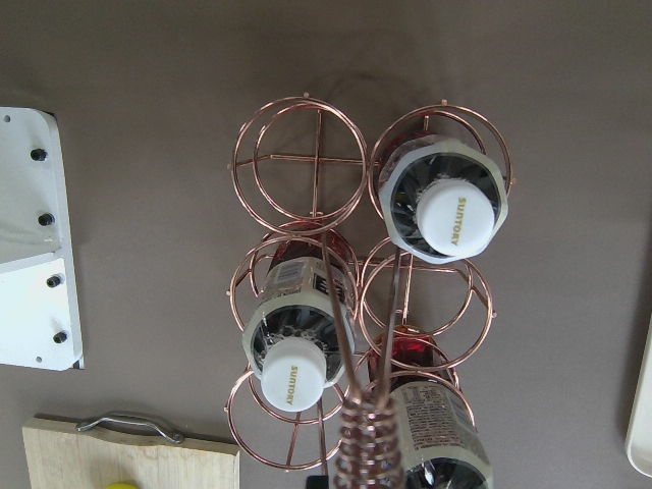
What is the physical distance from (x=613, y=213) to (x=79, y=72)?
1.549ft

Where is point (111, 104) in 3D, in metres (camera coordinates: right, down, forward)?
(-0.189, -0.126, 0.417)

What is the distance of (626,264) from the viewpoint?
40.5 centimetres

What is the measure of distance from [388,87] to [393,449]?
0.30 m

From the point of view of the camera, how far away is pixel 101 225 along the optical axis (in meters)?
0.45

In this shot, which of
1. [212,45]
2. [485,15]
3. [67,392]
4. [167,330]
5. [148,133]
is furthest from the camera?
[67,392]

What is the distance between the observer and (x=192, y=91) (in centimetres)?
40.6

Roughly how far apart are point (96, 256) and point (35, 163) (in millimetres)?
99

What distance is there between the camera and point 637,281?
40.8cm

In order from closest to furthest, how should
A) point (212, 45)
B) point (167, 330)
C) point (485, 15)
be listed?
point (485, 15) < point (212, 45) < point (167, 330)

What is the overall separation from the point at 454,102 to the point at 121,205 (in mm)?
311

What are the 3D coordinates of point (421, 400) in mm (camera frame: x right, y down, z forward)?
(63, 103, 317)

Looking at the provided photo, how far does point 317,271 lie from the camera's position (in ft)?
1.08

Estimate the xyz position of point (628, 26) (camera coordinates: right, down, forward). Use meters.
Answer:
(0.229, -0.167, 0.357)

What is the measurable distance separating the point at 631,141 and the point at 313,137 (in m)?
0.26

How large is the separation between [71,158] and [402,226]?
0.33 m

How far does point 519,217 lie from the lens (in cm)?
40.5

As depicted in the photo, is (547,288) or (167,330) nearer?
(547,288)

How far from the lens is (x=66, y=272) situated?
456 millimetres

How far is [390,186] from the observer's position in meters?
0.28

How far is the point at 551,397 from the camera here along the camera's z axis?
447mm

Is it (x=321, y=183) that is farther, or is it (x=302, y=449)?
(x=302, y=449)
